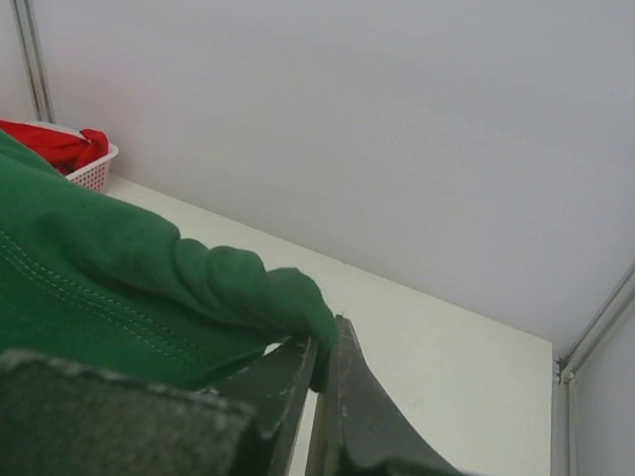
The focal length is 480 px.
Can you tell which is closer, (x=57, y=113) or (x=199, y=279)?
(x=199, y=279)

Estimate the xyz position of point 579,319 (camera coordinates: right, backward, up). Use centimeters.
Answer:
(38.9, -72.2, -12.2)

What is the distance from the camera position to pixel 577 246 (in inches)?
26.11

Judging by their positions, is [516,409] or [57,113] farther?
[57,113]

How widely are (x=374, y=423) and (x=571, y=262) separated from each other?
693mm

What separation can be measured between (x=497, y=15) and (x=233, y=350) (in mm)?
543

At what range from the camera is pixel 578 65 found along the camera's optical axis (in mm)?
546

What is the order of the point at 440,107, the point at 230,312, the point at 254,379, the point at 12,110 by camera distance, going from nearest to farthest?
1. the point at 254,379
2. the point at 230,312
3. the point at 440,107
4. the point at 12,110

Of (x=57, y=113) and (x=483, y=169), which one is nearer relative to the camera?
(x=483, y=169)

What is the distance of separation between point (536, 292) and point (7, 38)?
1.03 metres

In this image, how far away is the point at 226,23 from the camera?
711mm

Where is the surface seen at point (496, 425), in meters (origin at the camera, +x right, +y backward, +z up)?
(0.238, -0.640, -0.251)

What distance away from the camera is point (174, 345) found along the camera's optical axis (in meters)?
0.17

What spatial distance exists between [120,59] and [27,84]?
0.25 m

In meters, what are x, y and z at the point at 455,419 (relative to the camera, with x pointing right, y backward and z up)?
(0.185, -0.643, -0.245)

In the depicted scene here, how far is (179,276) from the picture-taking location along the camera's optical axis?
0.520 feet

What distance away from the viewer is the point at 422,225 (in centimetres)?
75.2

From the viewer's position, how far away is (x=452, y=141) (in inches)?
25.90

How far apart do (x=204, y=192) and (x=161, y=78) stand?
223mm

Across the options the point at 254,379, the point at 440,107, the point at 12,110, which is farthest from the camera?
the point at 12,110

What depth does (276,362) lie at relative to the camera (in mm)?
99

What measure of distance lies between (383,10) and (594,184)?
342 millimetres

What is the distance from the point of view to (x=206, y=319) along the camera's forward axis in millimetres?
159
